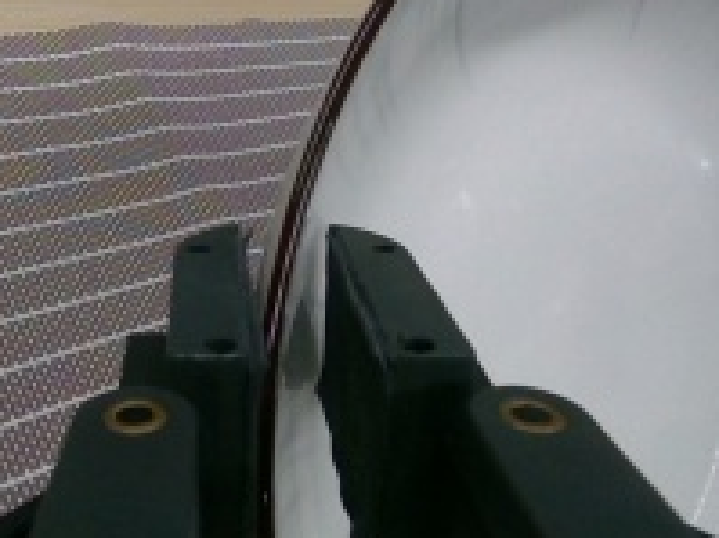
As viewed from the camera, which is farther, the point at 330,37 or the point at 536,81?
the point at 330,37

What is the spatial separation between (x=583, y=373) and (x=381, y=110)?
81 millimetres

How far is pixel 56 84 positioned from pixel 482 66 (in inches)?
5.84

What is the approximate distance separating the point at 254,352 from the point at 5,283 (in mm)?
135

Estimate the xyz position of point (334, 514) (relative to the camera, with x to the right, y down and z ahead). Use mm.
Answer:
(-4, 34, 110)

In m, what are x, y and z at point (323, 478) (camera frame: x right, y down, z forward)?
(-0.005, 0.028, 0.107)

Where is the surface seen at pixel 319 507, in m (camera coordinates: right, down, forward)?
(-0.006, 0.032, 0.106)

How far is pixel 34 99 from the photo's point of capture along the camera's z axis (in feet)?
0.757

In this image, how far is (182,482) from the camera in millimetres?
60

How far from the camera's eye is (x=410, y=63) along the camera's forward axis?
0.136 m

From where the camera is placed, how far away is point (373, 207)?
139mm

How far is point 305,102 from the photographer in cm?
30.2

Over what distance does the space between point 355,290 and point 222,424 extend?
0.023m

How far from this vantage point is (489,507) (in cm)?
6.8

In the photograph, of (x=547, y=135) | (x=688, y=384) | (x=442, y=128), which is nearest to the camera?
(x=442, y=128)

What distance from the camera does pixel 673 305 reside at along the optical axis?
7.67 inches

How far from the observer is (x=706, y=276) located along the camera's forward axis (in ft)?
0.656

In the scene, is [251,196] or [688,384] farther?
[251,196]

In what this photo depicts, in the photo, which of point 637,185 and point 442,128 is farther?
point 637,185

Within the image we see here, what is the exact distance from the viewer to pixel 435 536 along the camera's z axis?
82 mm

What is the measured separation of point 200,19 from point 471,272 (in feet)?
0.621

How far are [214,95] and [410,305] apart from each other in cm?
20.8

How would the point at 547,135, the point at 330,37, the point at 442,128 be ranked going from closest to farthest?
the point at 442,128 < the point at 547,135 < the point at 330,37
